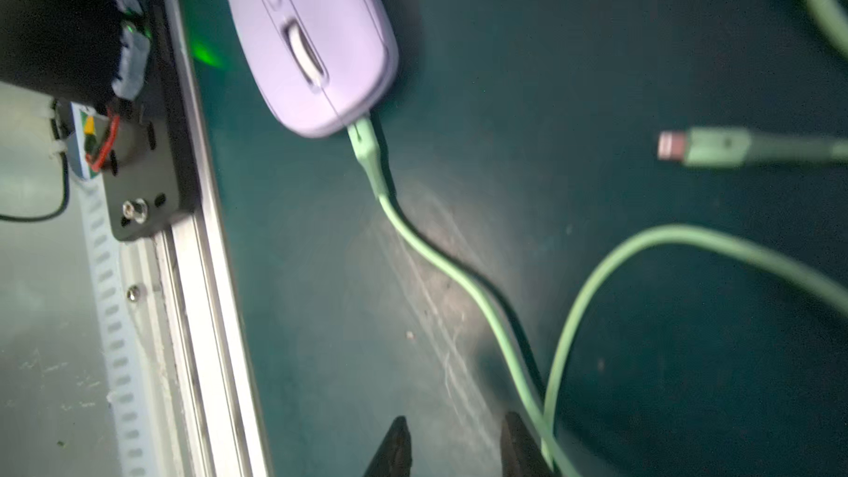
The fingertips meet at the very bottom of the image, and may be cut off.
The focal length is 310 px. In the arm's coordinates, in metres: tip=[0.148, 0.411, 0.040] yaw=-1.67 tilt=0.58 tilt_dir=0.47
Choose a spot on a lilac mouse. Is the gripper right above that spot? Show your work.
Lilac mouse: at (319, 44)
Going straight down, the gripper lands at: (475, 400)
Gap right in the picture ≈ -0.056 m
Gap up in the picture ≈ 0.127 m
Picture right, in the arm's axes = (cos(yaw), sin(yaw)) = (cos(-1.67), sin(-1.67)) = (-0.099, -0.995)
Picture up, in the arm's axes = (-sin(yaw), cos(yaw)) = (0.995, -0.099)
Move = gap right * picture right + gap up * picture up = -0.056 * (-0.099, -0.995) + 0.127 * (0.995, -0.099) = (0.132, 0.043) m
Goal = tip + move = (0.148, 0.411) + (0.132, 0.043) = (0.280, 0.454) m
Distance to move = sqrt(0.132^2 + 0.043^2) = 0.139 m
Lined up (within 0.02 m)? 0.139 >= 0.02, so no
